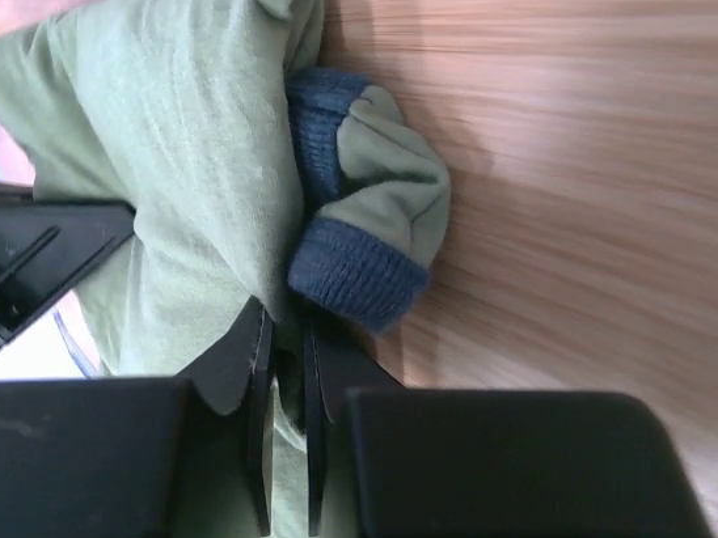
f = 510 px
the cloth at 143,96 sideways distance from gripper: Left by 4.2 centimeters
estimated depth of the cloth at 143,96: 14.5 centimeters
